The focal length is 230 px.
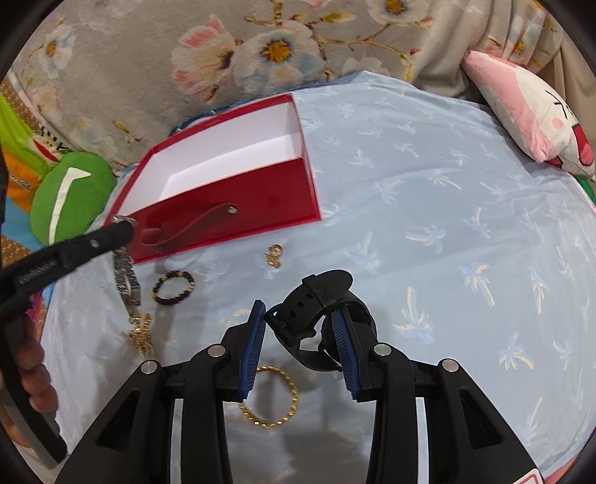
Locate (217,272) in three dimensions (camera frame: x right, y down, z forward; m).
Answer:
(-0.102, 0.028, 0.272)

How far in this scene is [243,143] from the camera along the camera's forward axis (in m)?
0.429

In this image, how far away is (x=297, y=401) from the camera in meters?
0.170

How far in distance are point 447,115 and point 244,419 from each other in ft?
2.071

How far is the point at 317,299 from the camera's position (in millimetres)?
109

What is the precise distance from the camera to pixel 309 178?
0.811 ft

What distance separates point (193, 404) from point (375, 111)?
1.709 feet

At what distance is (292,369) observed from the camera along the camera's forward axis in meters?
0.188

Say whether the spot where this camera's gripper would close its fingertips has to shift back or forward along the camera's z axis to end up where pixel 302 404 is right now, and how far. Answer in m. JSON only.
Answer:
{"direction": "forward", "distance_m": 0.038}

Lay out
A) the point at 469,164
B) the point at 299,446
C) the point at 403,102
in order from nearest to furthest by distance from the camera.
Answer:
the point at 299,446 → the point at 469,164 → the point at 403,102

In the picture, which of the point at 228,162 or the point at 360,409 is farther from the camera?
the point at 228,162

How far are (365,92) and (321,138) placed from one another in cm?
18.6

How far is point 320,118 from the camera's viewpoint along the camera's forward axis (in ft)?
1.397

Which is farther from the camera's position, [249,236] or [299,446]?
[249,236]

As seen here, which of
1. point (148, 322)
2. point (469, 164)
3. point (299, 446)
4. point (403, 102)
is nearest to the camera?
point (299, 446)

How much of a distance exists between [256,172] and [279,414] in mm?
232

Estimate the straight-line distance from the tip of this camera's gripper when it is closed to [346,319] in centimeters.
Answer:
3.7

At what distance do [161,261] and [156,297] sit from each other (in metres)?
0.066

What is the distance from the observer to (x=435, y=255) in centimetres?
21.9

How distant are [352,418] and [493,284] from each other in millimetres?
195

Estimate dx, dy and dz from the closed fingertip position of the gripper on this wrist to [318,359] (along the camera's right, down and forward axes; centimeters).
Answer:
(1.1, 3.2, 0.4)

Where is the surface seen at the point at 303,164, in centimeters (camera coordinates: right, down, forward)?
(0.3, -8.6, 22.0)

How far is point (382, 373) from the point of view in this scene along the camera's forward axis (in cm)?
6.8

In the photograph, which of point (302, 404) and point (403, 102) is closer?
point (302, 404)

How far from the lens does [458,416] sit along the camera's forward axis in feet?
0.138

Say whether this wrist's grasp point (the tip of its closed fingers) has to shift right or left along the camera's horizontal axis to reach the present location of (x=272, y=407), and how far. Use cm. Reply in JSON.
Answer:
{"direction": "left", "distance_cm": 2.6}

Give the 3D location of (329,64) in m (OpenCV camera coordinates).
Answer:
(0.073, -0.463, 0.434)
